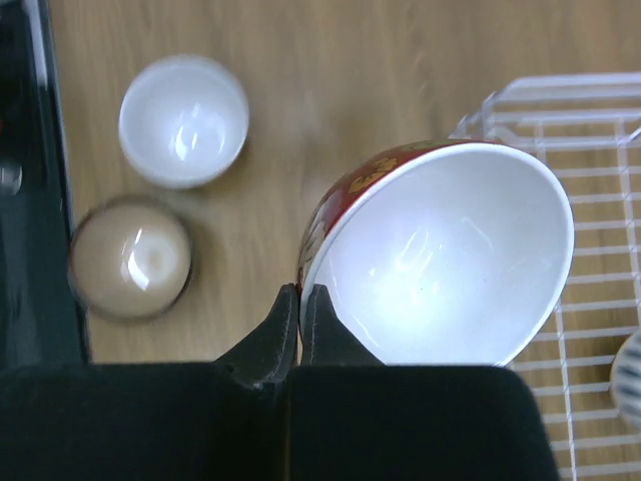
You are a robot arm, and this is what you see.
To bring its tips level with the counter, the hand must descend 26.8 cm.
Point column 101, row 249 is 4.6 cm above the counter.
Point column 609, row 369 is 0.0 cm above the counter.
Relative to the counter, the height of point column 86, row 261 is 5.3 cm.
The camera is 41.8 cm above the counter.
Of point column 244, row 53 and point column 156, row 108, point column 244, row 53 is lower.
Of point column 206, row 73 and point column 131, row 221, point column 131, row 221 is lower.
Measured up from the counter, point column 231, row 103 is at 5.3 cm.
